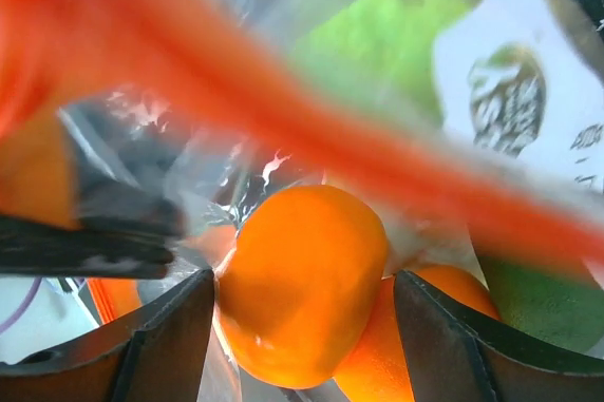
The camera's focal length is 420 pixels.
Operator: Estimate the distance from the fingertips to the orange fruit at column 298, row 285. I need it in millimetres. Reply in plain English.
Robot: About 5 mm straight-line.
